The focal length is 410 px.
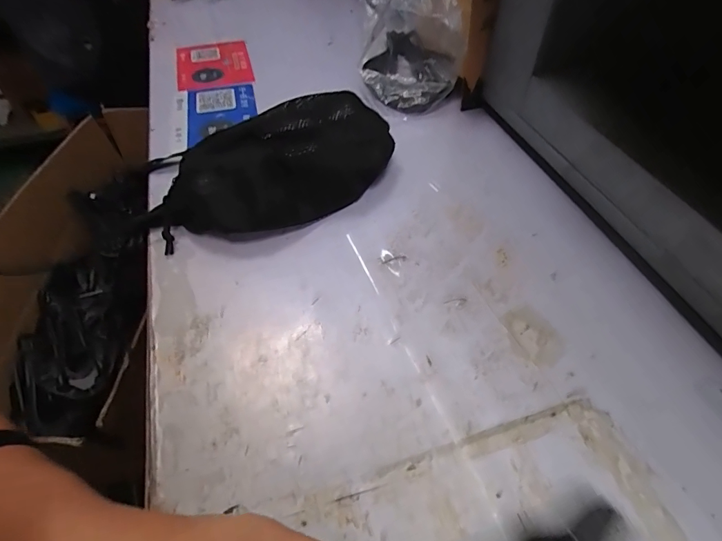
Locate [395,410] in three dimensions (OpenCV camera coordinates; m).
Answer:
(0.027, 0.110, 0.324)

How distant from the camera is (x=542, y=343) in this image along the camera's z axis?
1.184ft

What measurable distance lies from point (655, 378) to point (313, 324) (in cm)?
29.0

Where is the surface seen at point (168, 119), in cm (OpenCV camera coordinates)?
(-29.4, -23.0, 62.9)

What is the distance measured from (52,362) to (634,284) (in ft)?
3.083

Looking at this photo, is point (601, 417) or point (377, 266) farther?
point (377, 266)

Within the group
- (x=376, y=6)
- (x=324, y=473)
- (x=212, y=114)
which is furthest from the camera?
(x=376, y=6)

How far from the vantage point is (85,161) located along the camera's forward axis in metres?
1.110

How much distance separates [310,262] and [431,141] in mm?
262

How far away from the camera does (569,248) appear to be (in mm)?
430

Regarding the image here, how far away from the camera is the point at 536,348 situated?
1.175 ft

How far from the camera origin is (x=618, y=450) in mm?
304

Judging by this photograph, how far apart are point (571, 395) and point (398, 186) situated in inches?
11.14

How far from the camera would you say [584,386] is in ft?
1.102

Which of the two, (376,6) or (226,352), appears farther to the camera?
(376,6)

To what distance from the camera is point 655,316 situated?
0.377m

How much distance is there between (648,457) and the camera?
0.988ft

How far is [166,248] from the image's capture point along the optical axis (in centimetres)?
42.9

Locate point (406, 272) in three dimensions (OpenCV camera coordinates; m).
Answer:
(0.046, 0.002, 0.413)

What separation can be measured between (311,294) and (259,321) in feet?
0.177

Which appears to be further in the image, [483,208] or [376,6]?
[376,6]

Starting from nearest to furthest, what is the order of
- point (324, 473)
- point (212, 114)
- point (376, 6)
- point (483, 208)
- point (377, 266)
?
point (324, 473) → point (377, 266) → point (483, 208) → point (212, 114) → point (376, 6)

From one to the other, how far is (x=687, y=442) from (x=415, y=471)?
0.676 ft
